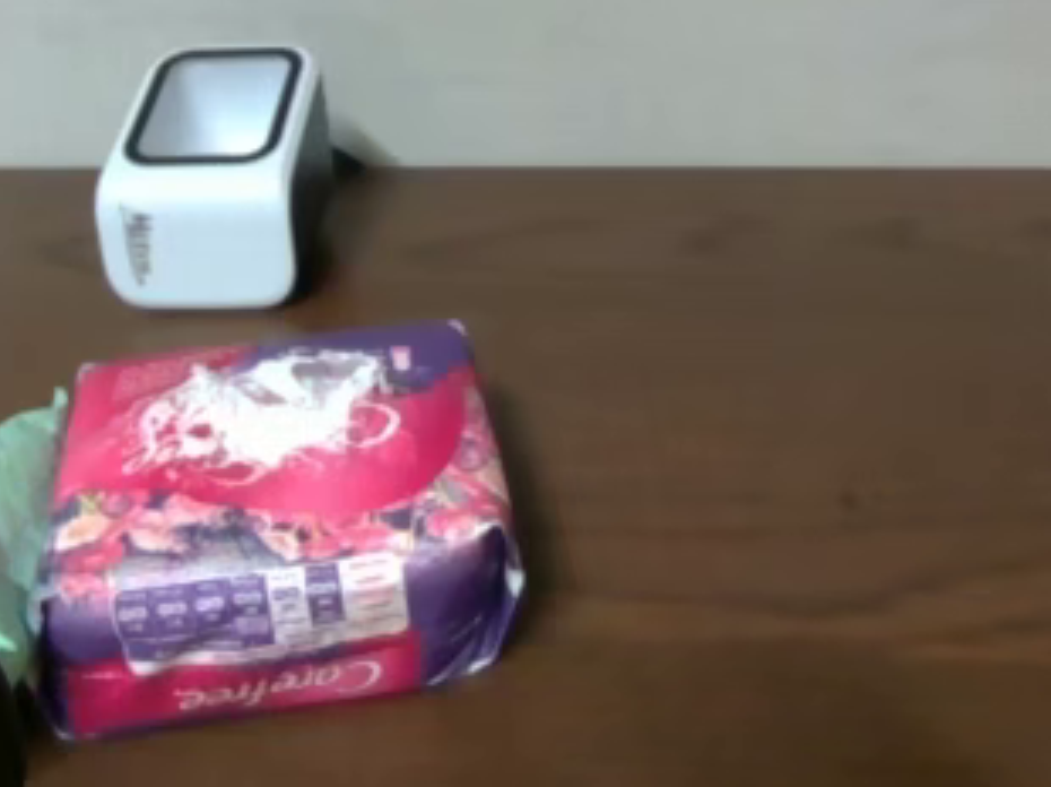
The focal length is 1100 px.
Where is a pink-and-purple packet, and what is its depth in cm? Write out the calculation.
Pixel: (279, 564)
Edge pixels: (44, 558), (507, 489)
Size in the image = √((507 - 44)² + (558 - 489)²) = 468 px
Real size ≈ 12.1 cm
Depth = focal length × real size / size in the image = 1100 × 12.1 / 468 = 28.4 cm
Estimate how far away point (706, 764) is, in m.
0.283
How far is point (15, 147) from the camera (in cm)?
64.3
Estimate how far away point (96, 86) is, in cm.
61.6
